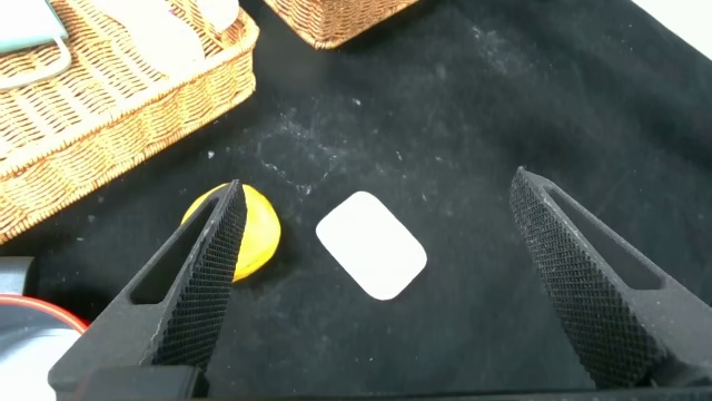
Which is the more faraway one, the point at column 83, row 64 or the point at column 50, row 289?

the point at column 83, row 64

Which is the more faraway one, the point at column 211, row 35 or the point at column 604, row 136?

the point at column 604, row 136

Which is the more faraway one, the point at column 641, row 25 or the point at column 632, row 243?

the point at column 641, row 25

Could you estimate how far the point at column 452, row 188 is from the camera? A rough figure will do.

359 mm

